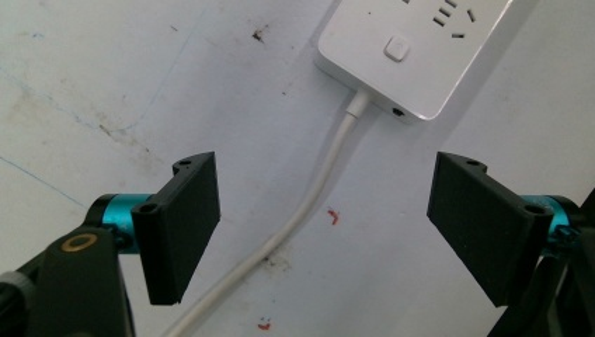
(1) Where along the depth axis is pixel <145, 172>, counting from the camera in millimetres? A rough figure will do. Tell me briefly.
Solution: Estimated at 215 millimetres.
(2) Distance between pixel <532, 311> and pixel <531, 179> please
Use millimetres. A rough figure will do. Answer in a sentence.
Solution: My estimate is 92 millimetres.
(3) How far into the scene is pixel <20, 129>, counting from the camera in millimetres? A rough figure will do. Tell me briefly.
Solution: 213 millimetres or so.
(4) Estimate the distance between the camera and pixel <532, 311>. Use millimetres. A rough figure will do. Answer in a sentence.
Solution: I'd say 210 millimetres.
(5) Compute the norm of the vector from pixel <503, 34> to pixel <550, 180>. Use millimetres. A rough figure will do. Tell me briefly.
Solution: Somewhere around 107 millimetres.
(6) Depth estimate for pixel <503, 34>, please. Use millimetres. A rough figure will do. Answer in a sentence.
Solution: It's about 206 millimetres away.
